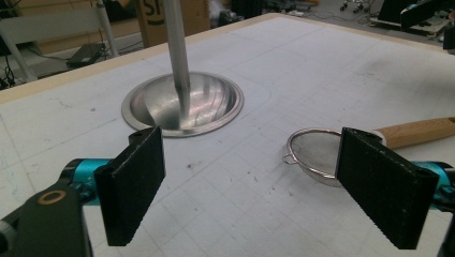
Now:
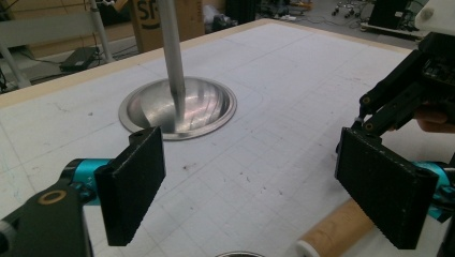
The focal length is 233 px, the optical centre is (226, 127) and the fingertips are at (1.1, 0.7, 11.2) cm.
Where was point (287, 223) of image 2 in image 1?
[298, 227]
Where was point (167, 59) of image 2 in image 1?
[172, 53]
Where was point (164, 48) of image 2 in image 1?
[169, 43]
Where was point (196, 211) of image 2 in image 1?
[201, 212]
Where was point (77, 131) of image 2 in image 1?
[79, 127]
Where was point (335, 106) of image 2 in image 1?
[347, 102]
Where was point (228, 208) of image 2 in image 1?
[234, 209]
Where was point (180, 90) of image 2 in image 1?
[185, 85]
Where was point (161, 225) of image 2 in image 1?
[164, 227]
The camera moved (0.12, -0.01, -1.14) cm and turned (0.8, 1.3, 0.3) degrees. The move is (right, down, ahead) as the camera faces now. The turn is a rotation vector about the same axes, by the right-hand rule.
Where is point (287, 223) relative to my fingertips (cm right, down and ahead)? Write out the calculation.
Same point in image 1: (298, 227)
Lens distortion: small
With the camera's turn undone = (298, 227) rotated by (-0.8, -1.3, -0.3) degrees = (293, 230)
Shift in y = 230 - 223 = 7 px, too small to triangulate
Depth ≈ 17.3 cm
Right of the camera = (x - centre x) * depth / focal length = (287 - 226) * 17.3 / 233 = 4.5 cm
Down from the camera = (y - centre y) * depth / focal length = (223 - 127) * 17.3 / 233 = 7.1 cm
From the fingertips = (right, down, depth) - fingertips = (4.5, 7.1, 17.3) - (1.1, 0.7, 11.2) = (3.4, 6.4, 6.1) cm
Between the fingers? no
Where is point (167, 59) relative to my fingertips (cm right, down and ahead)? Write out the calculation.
Same point in image 1: (172, 53)
Lens distortion: small
With the camera's turn undone = (172, 53) rotated by (-0.8, -1.3, -0.3) degrees = (166, 56)
Shift in y = 56 - 59 = -3 px, too small to triangulate
Depth ≈ 26.1 cm
Right of the camera = (x - centre x) * depth / focal length = (167 - 226) * 26.1 / 233 = -6.6 cm
Down from the camera = (y - centre y) * depth / focal length = (59 - 127) * 26.1 / 233 = -7.6 cm
From the fingertips = (right, down, depth) - fingertips = (-6.6, -7.6, 26.1) - (1.1, 0.7, 11.2) = (-7.7, -8.3, 14.9) cm
Between the fingers? no
